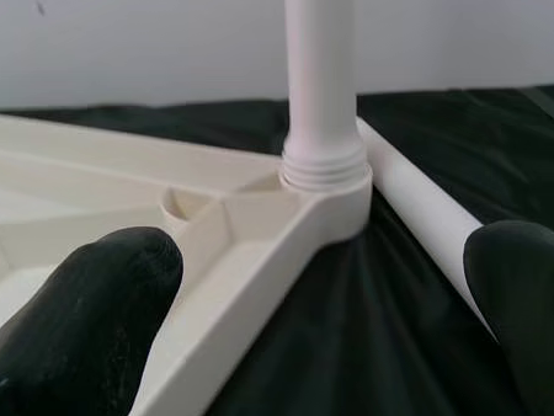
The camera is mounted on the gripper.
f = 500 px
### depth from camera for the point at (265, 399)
About 207 millimetres

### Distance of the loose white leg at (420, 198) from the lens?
About 279 millimetres

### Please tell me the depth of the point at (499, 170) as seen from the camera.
About 368 millimetres

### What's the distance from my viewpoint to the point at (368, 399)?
About 200 millimetres

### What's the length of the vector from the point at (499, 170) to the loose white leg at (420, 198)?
About 126 millimetres

